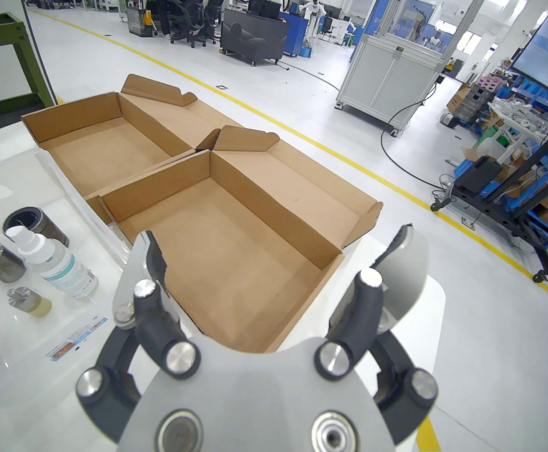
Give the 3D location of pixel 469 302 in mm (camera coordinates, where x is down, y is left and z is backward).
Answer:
(515, -1242, -1162)

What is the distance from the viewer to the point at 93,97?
0.466 m

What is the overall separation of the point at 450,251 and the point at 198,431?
1.930m

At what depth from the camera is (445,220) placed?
1654 mm

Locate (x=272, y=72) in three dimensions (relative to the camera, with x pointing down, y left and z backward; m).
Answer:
(-2.407, -0.088, -3.297)

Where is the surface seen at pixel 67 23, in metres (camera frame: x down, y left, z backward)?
(-3.624, 3.693, -3.252)

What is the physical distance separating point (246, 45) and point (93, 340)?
4.098m

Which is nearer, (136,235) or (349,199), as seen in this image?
(136,235)

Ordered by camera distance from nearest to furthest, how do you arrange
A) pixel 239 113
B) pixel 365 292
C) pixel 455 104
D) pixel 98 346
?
pixel 365 292, pixel 98 346, pixel 239 113, pixel 455 104

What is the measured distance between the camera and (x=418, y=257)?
0.083 metres

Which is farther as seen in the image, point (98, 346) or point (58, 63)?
point (58, 63)

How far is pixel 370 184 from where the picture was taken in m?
1.730

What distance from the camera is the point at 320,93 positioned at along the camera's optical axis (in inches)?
121.67

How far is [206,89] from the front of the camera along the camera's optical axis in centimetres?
227.0

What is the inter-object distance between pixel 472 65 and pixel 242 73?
20.257 ft

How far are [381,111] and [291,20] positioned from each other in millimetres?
2873

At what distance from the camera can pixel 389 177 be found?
6.135ft

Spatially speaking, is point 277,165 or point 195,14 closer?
point 277,165

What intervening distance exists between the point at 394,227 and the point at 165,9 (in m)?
4.865

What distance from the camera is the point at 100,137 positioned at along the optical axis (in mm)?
477

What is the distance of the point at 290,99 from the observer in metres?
2.620

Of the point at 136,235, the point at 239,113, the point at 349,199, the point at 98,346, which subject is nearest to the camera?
the point at 98,346

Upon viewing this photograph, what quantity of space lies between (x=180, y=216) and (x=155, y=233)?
5.2 cm
